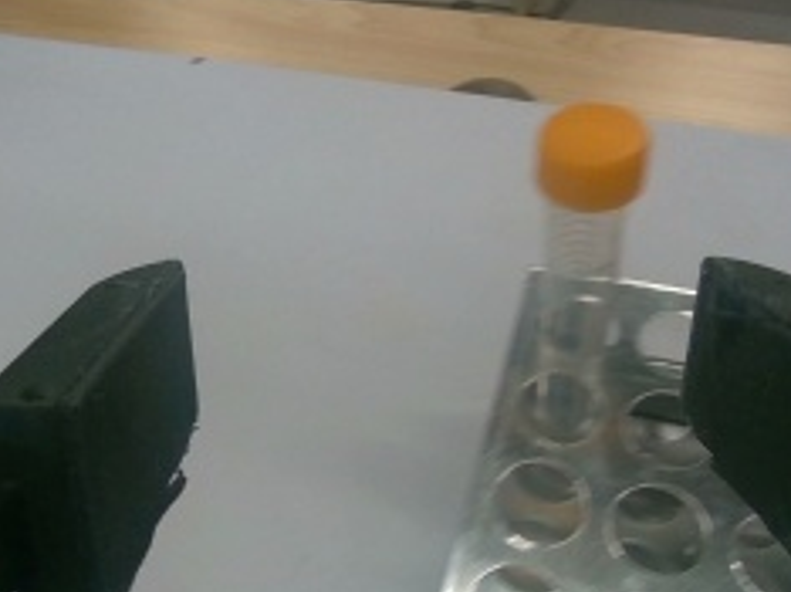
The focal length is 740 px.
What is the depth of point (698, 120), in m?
0.356
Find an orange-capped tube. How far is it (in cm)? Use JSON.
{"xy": [596, 140], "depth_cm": 13.5}
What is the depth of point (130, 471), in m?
0.082
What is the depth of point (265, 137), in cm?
34.6
